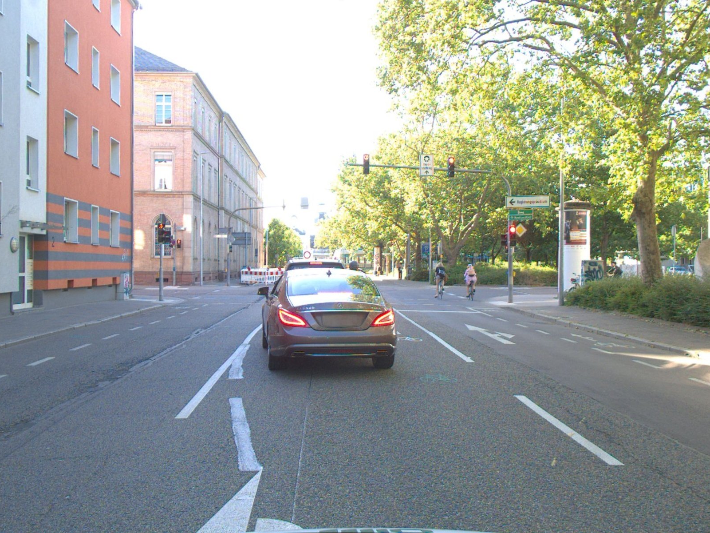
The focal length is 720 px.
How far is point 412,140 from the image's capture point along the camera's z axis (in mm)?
53092

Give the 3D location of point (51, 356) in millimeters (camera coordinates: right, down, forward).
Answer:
(-5183, 1465, 12110)

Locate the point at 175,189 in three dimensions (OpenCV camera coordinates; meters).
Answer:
(-12.06, -4.91, 47.84)

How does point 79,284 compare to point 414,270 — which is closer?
point 79,284

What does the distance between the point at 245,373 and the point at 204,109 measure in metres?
45.7

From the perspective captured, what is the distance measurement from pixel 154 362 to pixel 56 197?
42.0 ft

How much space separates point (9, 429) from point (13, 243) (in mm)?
13742

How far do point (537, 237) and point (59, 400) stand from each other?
5882cm

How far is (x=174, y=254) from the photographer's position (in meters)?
47.9

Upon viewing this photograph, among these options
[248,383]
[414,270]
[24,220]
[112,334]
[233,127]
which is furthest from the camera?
[414,270]

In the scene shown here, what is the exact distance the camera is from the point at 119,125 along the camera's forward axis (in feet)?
95.3

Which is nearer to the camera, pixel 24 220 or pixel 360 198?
pixel 24 220

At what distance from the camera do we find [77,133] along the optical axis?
2424 centimetres

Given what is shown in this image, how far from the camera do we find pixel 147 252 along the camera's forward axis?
4781 centimetres

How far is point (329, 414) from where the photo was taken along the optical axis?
297 inches

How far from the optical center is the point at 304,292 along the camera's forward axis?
32.7 ft

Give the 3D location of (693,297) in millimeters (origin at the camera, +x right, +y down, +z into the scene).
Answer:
(8143, 703, 17425)

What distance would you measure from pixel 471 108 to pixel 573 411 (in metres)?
22.5

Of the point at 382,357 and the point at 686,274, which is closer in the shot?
the point at 382,357

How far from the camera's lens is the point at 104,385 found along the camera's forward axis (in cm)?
929

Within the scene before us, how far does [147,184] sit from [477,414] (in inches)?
1714

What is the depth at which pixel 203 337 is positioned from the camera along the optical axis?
15406 mm

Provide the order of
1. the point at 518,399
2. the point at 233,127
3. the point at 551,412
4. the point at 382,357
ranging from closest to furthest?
the point at 551,412, the point at 518,399, the point at 382,357, the point at 233,127
